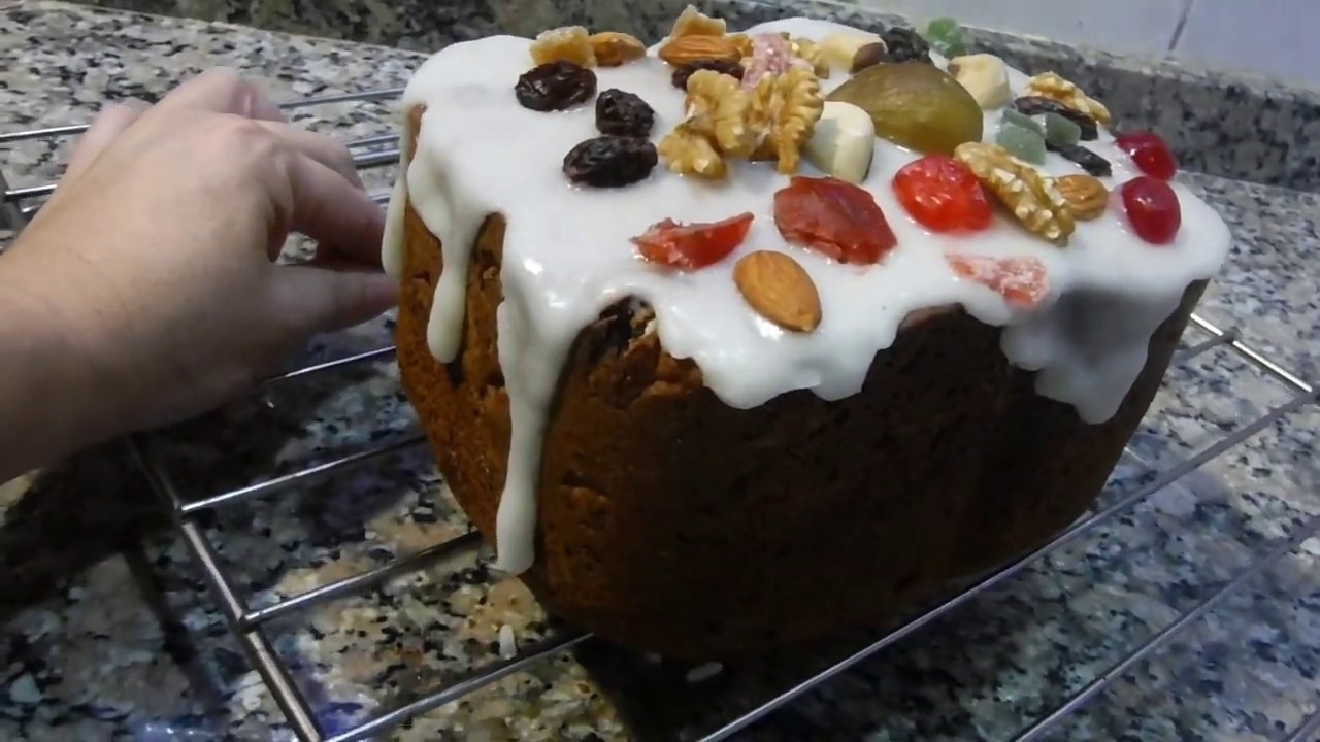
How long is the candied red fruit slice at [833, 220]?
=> 31 millimeters
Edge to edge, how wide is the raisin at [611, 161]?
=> 13 millimeters
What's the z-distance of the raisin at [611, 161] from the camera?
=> 442 millimeters
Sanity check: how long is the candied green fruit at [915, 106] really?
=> 38 millimeters
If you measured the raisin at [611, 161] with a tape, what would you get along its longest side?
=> 23 millimeters
